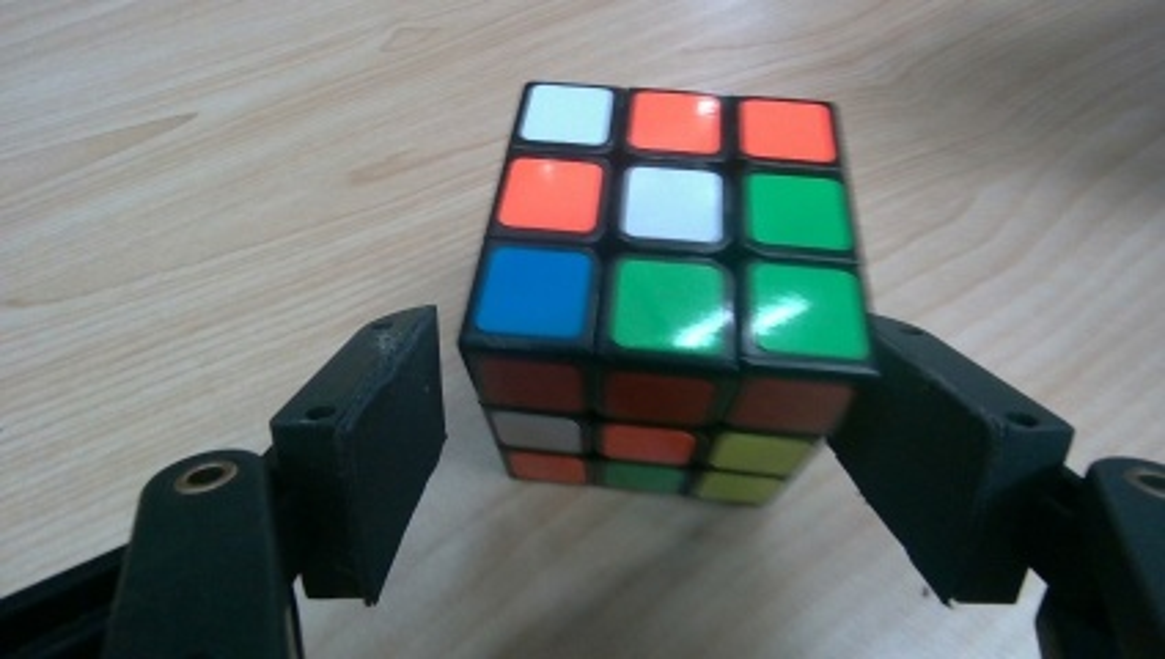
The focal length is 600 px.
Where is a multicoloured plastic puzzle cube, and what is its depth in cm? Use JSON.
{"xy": [666, 336], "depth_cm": 7.9}
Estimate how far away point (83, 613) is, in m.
0.06
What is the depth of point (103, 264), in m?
0.16
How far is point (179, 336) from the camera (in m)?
0.15
